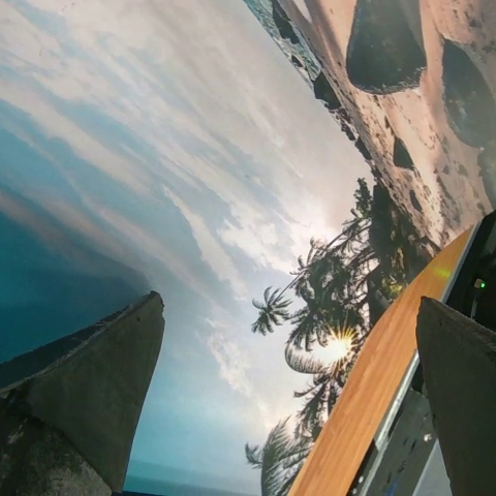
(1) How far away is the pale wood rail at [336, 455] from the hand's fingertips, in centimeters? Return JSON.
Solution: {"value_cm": 18.5}
